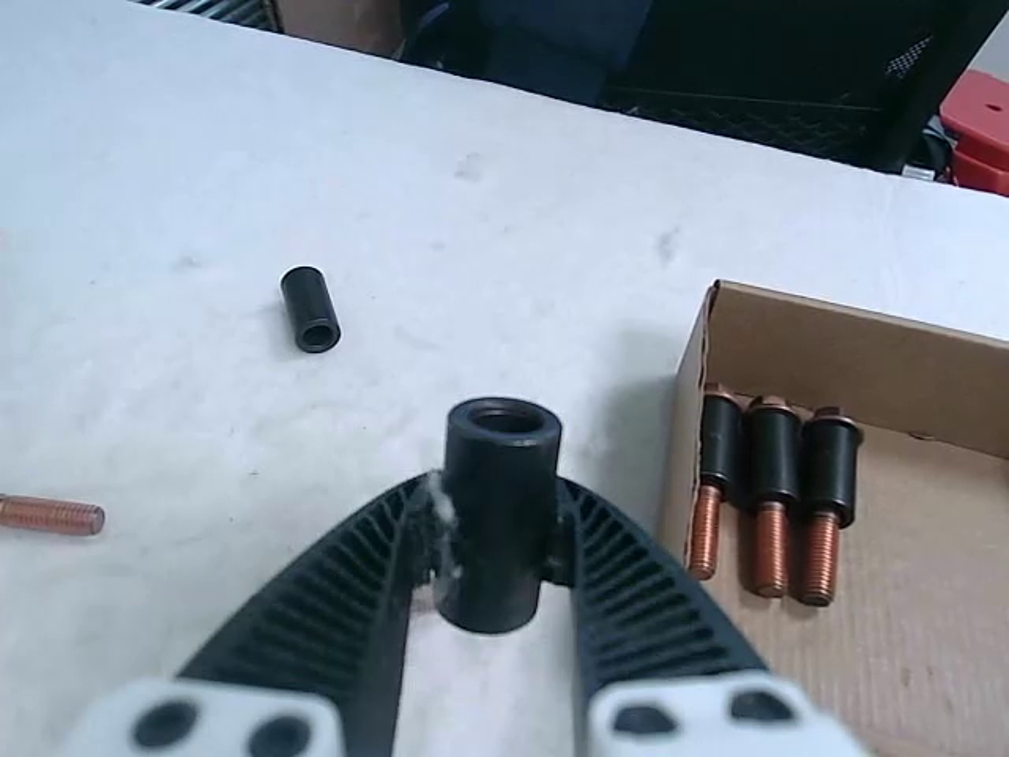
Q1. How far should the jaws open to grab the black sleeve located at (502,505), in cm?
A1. Probably around 2.2 centimeters.

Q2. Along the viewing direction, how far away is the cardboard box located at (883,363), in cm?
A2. About 25.5 centimeters.

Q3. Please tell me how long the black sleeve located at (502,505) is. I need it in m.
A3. Estimated 0.043 meters.

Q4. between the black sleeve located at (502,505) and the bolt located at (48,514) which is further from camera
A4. It would be the bolt.

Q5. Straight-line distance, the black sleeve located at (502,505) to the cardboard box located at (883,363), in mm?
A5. Around 190 millimeters, point to point.

